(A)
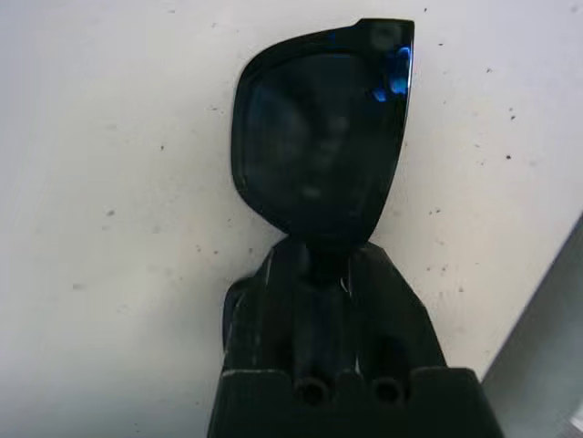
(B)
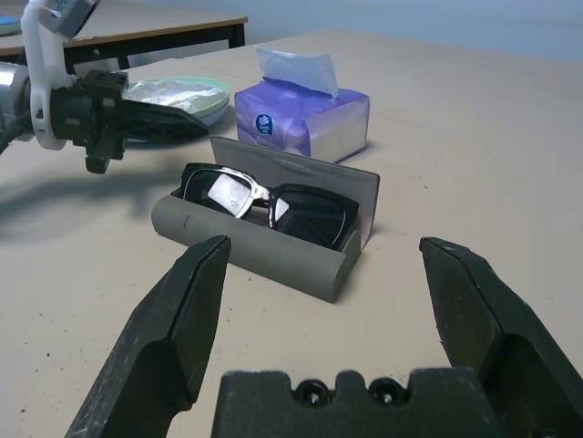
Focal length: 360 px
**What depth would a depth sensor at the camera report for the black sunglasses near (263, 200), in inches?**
10.7 in

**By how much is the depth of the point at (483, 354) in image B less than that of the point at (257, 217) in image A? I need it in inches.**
1.4 in

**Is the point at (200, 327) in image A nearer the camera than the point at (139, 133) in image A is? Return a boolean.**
false

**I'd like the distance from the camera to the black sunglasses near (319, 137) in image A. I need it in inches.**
4.0 in

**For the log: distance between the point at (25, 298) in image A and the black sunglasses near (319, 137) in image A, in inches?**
4.5 in

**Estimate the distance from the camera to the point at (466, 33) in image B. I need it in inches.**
47.7 in

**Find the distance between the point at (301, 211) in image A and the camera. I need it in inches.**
4.3 in

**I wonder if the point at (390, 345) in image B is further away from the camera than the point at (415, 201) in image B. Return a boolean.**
false

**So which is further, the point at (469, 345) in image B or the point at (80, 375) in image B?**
the point at (80, 375) in image B

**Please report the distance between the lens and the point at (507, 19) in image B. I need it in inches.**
43.7 in

